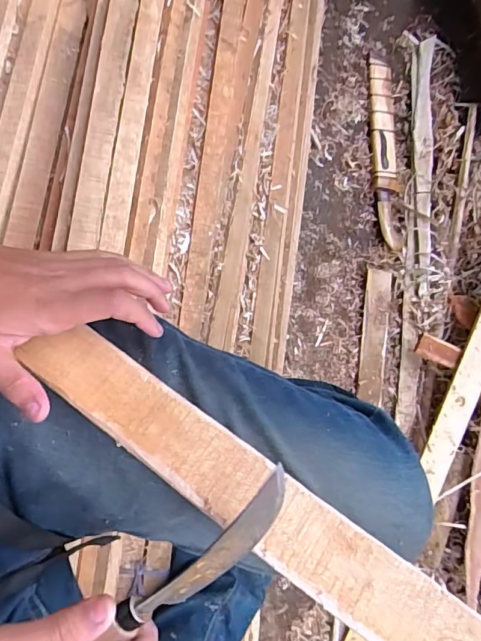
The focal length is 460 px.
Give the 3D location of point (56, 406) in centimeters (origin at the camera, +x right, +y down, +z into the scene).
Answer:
(-12.3, 5.8, 31.0)

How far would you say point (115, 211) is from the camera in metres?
0.538

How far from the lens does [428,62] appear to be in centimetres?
113.5

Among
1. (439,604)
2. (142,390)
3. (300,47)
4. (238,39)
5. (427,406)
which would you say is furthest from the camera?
(427,406)

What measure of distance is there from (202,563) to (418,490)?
0.150 metres

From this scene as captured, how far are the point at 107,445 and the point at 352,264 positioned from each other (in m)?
0.839

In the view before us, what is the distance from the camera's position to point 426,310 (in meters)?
0.988

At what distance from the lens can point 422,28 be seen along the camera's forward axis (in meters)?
1.152

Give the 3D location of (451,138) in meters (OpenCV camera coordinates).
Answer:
(0.495, -0.427, 1.086)

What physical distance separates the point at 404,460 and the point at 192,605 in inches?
15.28

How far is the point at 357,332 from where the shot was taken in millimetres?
1022

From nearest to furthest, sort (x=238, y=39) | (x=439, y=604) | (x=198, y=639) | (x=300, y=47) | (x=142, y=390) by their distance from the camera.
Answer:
(x=439, y=604)
(x=142, y=390)
(x=198, y=639)
(x=238, y=39)
(x=300, y=47)

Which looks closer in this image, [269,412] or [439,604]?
[439,604]

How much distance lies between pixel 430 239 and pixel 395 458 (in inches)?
32.36

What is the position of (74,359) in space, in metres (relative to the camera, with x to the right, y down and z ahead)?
(-0.110, 0.026, 0.309)

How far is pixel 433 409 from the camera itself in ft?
3.168

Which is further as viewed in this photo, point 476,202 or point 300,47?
point 476,202

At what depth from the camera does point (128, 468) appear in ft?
0.982

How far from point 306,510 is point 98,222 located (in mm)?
401

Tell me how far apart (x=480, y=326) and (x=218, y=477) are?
2.575ft

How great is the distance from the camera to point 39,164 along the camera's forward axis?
58.5 centimetres

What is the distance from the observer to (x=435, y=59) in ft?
3.734

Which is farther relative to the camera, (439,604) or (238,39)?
(238,39)
